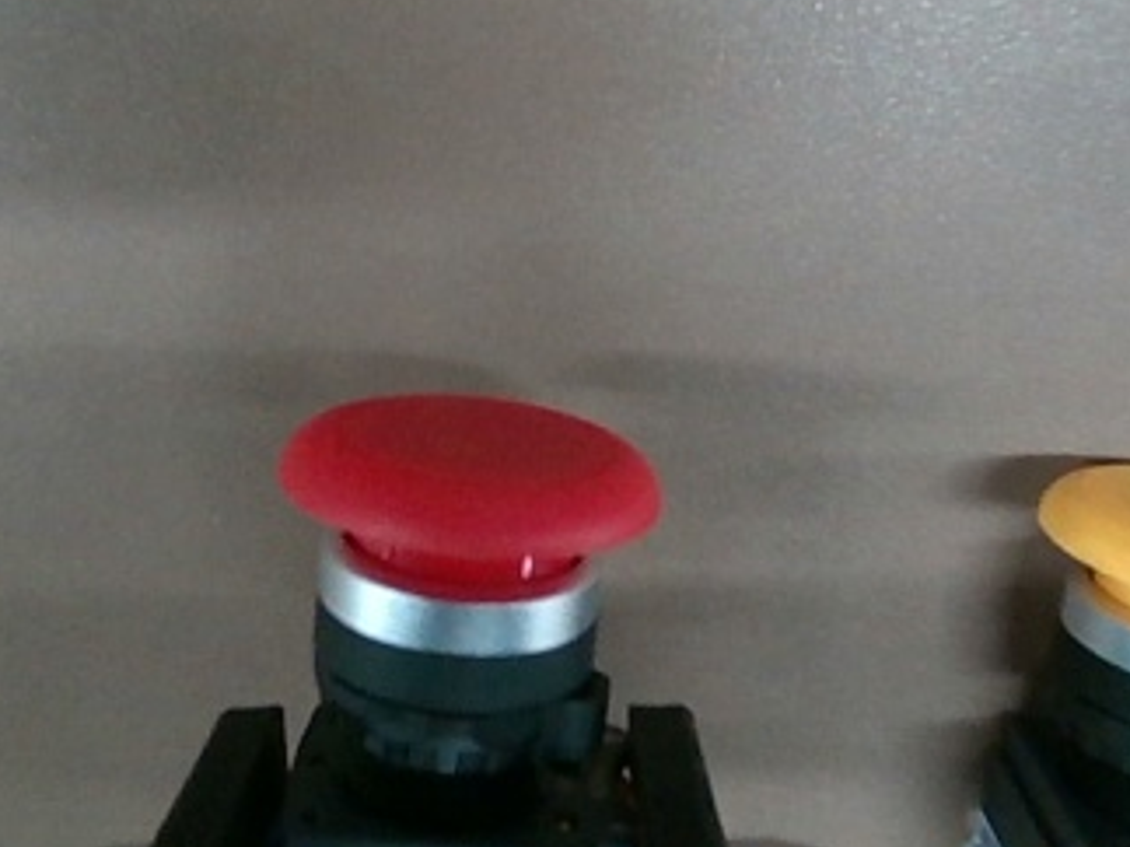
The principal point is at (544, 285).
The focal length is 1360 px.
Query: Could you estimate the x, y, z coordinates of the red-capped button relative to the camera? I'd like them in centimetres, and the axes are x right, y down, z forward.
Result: (-0.7, 2.1, 13.4)
